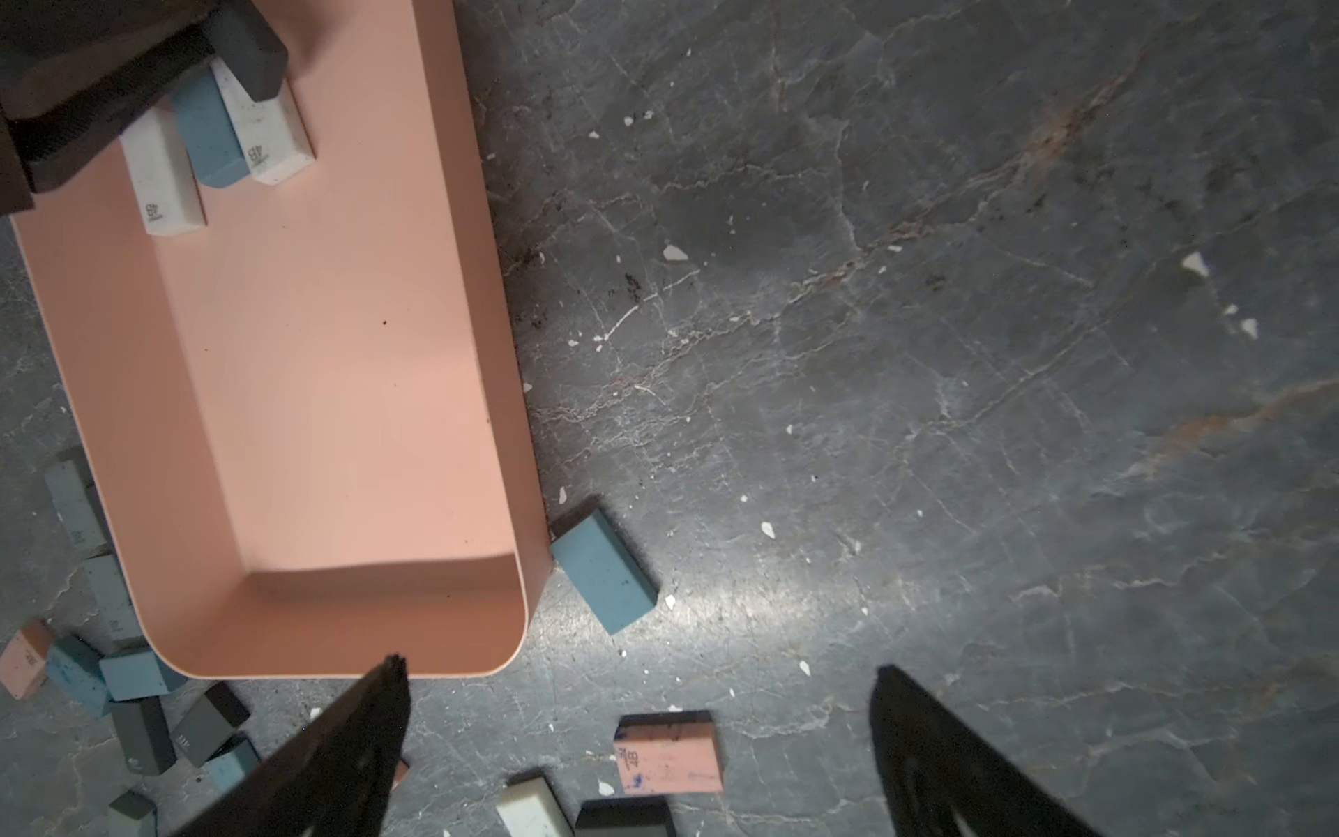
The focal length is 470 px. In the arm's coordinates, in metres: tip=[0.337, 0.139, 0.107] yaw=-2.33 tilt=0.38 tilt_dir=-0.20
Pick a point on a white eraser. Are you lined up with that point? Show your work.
White eraser: at (150, 141)
Where the gripper would land: (700, 515)
Error right in the picture: about -0.232 m
Error up in the picture: about 0.143 m
Picture right, in the arm's axes = (cos(yaw), sin(yaw)) = (cos(-2.33), sin(-2.33)) = (-0.688, -0.725)
Picture up, in the arm's axes = (-sin(yaw), cos(yaw)) = (0.725, -0.688)
Move = error right * picture right + error up * picture up = -0.232 * (-0.688, -0.725) + 0.143 * (0.725, -0.688) = (0.263, 0.070) m
Target = tip + move = (0.337, 0.139) + (0.263, 0.070) = (0.600, 0.209) m
Length of the move = sqrt(0.263^2 + 0.070^2) = 0.272 m
Lined up (within 0.02 m)? 0.272 >= 0.02, so no
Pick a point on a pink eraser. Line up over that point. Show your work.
Pink eraser: at (667, 754)
Where the gripper would land: (700, 515)
Error right in the picture: about -0.010 m
Error up in the picture: about -0.098 m
Picture right, in the arm's axes = (cos(yaw), sin(yaw)) = (cos(-2.33), sin(-2.33)) = (-0.688, -0.725)
Picture up, in the arm's axes = (-sin(yaw), cos(yaw)) = (0.725, -0.688)
Move = error right * picture right + error up * picture up = -0.010 * (-0.688, -0.725) + (-0.098) * (0.725, -0.688) = (-0.064, 0.075) m
Target = tip + move = (0.337, 0.139) + (-0.064, 0.075) = (0.273, 0.214) m
Length of the move = sqrt((-0.064)^2 + 0.075^2) = 0.099 m
Lined up before moving (within 0.02 m)? 0.099 >= 0.02, so no
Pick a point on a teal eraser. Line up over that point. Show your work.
Teal eraser: at (611, 582)
Where the gripper would land: (700, 515)
Error right in the picture: about -0.035 m
Error up in the picture: about -0.026 m
Picture right, in the arm's axes = (cos(yaw), sin(yaw)) = (cos(-2.33), sin(-2.33)) = (-0.688, -0.725)
Picture up, in the arm's axes = (-sin(yaw), cos(yaw)) = (0.725, -0.688)
Move = error right * picture right + error up * picture up = -0.035 * (-0.688, -0.725) + (-0.026) * (0.725, -0.688) = (0.005, 0.043) m
Target = tip + move = (0.337, 0.139) + (0.005, 0.043) = (0.342, 0.182) m
Length of the move = sqrt(0.005^2 + 0.043^2) = 0.043 m
Lined up before moving (within 0.02 m)? 0.043 >= 0.02, so no
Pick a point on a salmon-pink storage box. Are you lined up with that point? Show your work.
Salmon-pink storage box: at (286, 353)
Where the gripper would land: (700, 515)
Error right in the picture: about -0.189 m
Error up in the picture: about 0.060 m
Picture right, in the arm's axes = (cos(yaw), sin(yaw)) = (cos(-2.33), sin(-2.33)) = (-0.688, -0.725)
Picture up, in the arm's axes = (-sin(yaw), cos(yaw)) = (0.725, -0.688)
Move = error right * picture right + error up * picture up = -0.189 * (-0.688, -0.725) + 0.060 * (0.725, -0.688) = (0.174, 0.096) m
Target = tip + move = (0.337, 0.139) + (0.174, 0.096) = (0.511, 0.235) m
Length of the move = sqrt(0.174^2 + 0.096^2) = 0.199 m
Lined up (within 0.02 m)? 0.199 >= 0.02, so no
